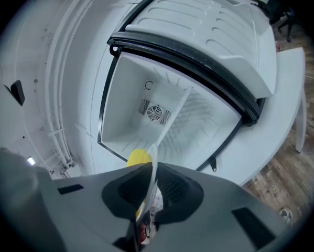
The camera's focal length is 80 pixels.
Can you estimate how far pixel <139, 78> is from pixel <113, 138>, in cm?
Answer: Around 32 cm, point to point.
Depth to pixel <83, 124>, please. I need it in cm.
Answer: The camera is 128 cm from pixel <83, 124>.
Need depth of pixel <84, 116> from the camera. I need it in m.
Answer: 1.19 m, roughly.
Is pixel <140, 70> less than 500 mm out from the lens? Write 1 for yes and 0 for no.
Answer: 1
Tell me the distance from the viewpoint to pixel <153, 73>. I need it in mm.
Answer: Estimated at 283 mm.
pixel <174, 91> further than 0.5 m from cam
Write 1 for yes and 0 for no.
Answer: 0
